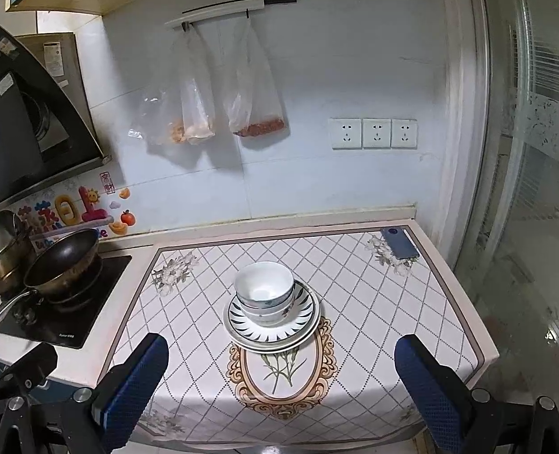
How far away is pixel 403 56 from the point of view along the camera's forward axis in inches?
23.51

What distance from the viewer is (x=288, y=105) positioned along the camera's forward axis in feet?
2.271

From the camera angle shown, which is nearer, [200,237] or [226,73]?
[226,73]

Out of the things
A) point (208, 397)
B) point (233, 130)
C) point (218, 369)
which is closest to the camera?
point (208, 397)

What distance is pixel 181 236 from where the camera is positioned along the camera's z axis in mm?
904

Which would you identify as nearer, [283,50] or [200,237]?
[283,50]

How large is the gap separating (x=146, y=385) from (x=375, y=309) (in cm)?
56.4

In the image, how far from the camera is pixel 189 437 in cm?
53.3

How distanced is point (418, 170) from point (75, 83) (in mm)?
1086

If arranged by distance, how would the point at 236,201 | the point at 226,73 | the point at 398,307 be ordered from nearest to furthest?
the point at 398,307, the point at 226,73, the point at 236,201

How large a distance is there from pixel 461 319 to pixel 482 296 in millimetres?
223

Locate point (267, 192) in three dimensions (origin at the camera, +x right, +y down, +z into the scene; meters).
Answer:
(-0.036, -0.103, 0.837)

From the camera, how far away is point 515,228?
1.599ft

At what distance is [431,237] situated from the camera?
804 mm

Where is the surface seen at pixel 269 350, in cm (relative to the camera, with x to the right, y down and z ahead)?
(-1.9, 23.0, 48.3)

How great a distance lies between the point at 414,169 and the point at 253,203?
51.5cm

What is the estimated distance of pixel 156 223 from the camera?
0.891 metres

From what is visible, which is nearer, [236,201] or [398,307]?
[398,307]

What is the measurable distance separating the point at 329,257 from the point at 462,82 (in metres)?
0.596

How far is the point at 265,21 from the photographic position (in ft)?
1.841

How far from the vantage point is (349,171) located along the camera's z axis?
0.793 metres

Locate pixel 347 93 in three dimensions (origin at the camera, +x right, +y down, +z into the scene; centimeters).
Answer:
(17.8, -36.2, 66.9)
